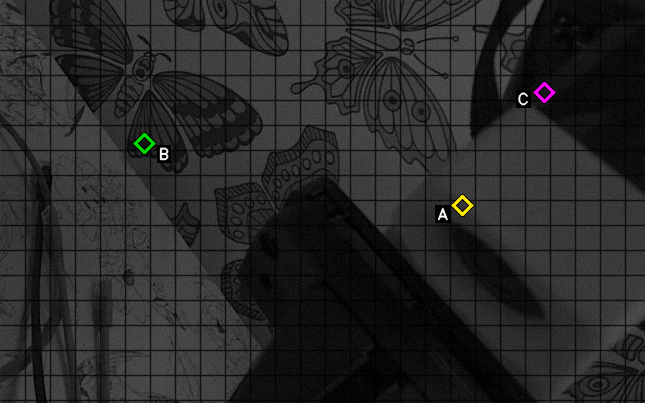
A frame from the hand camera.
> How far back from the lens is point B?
I'd say 70.3 cm.
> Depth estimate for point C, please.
Around 10.5 cm.
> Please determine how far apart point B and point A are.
Just about 65.7 cm.
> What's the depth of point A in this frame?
The camera is 9.9 cm from point A.
